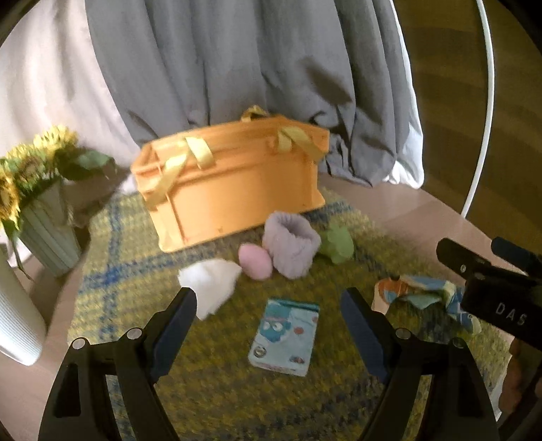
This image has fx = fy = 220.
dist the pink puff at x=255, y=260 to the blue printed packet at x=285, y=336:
4.0 inches
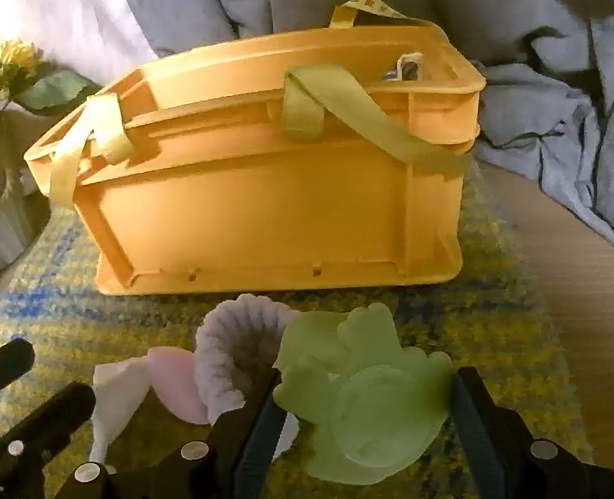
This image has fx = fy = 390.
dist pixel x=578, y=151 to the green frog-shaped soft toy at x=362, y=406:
14.1 inches
